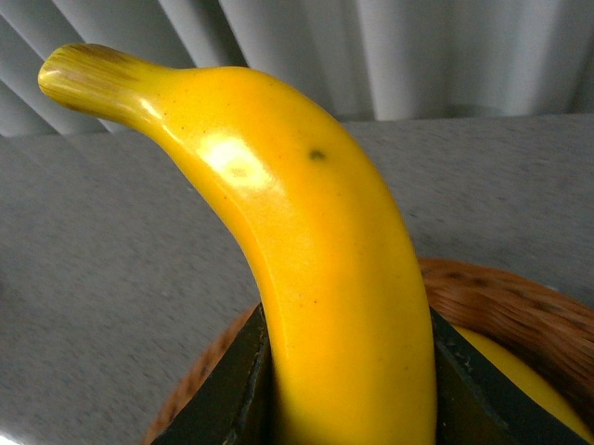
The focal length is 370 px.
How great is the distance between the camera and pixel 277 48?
337mm

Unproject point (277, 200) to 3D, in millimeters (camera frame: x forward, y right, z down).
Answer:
(73, -4, -5)

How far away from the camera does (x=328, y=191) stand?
0.07 m

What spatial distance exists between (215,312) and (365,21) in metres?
0.26

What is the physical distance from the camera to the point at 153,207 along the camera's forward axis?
1.280 feet

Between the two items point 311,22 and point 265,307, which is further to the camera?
point 311,22

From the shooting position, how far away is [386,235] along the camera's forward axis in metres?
0.07

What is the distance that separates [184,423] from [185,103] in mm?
65

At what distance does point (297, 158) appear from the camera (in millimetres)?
74

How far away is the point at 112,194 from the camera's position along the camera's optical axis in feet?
1.40

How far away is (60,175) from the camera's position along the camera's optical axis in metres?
0.49

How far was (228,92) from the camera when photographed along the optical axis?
8.1 centimetres

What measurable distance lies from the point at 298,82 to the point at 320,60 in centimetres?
3.0

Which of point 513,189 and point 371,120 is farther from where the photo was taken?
point 371,120

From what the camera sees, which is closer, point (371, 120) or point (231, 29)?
point (231, 29)

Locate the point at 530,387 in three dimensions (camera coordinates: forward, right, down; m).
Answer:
(0.153, 0.097, 0.067)

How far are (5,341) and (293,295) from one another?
15.80 inches
